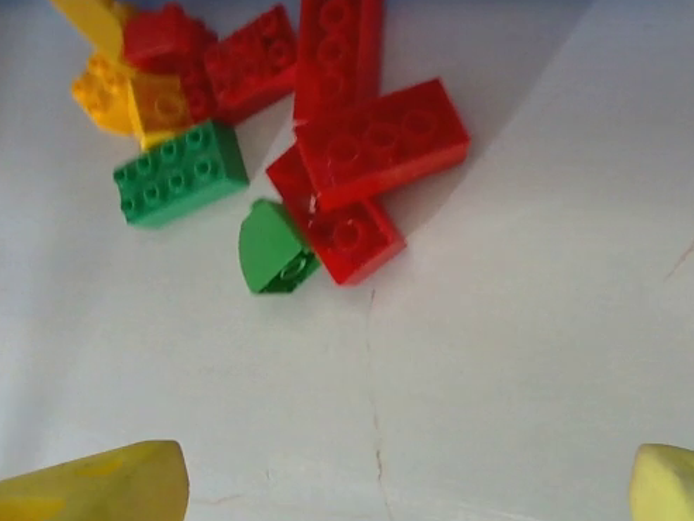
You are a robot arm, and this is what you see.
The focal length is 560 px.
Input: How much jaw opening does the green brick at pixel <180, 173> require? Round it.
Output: about 4 cm
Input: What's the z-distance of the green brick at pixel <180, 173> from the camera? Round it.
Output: about 26 cm
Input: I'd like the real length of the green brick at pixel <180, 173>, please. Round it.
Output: about 7 cm
